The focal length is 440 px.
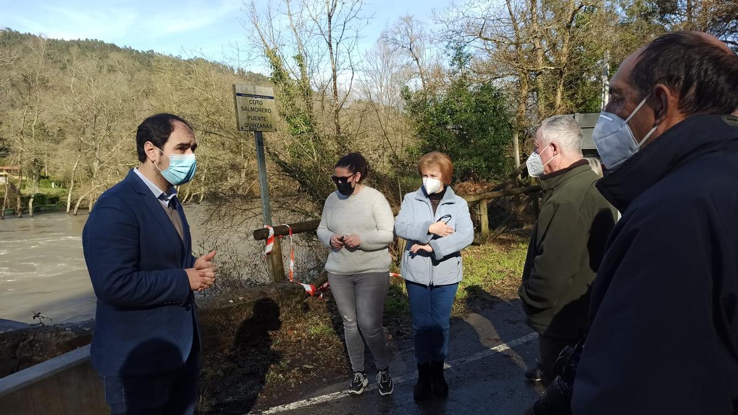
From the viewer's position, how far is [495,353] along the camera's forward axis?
14.2 feet

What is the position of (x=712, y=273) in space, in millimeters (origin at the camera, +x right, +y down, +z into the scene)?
(669, 129, 863)

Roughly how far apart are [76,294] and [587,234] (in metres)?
15.7

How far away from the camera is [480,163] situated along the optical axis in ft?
39.2

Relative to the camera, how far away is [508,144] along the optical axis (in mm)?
12969

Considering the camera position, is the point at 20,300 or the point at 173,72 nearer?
the point at 173,72

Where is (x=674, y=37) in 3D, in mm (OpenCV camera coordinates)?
(760, -424, 1104)

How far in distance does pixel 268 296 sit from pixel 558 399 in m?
3.80

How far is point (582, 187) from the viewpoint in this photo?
2.46 metres

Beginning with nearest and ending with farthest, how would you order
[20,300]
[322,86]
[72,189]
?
[322,86]
[20,300]
[72,189]

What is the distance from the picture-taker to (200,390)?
3611 mm

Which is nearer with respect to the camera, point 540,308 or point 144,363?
point 144,363

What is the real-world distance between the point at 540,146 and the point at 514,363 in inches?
90.1

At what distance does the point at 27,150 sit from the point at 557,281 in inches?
1877

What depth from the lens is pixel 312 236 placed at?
330 inches

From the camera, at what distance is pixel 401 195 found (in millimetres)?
9328

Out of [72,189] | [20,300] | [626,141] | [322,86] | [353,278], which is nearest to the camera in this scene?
[626,141]

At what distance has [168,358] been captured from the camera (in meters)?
2.11

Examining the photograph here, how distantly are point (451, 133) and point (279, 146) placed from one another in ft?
16.9

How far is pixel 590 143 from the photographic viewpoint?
7008mm

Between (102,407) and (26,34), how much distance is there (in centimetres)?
6904

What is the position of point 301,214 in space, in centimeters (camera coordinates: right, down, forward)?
(-139, 15, 905)

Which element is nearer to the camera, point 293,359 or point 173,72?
point 293,359
